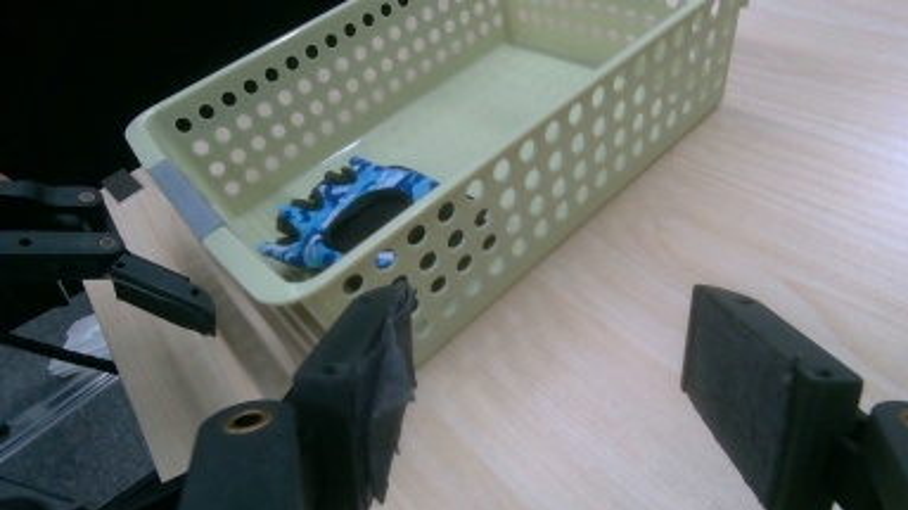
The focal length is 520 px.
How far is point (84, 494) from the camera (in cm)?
99.5
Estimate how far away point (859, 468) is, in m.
0.067
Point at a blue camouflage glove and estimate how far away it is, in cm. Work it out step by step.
Location: (368, 193)
Edge pixels: (276, 257), (400, 166)
Size in pixels = √((400 - 276)² + (257 - 166)²) = 154 px
Actual size ≈ 8.7 cm
Depth = focal length × actual size / size in pixels = 520 × 8.7 / 154 = 29.4 cm
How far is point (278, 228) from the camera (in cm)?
29.8
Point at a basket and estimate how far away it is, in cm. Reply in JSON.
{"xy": [525, 98], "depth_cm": 36.9}
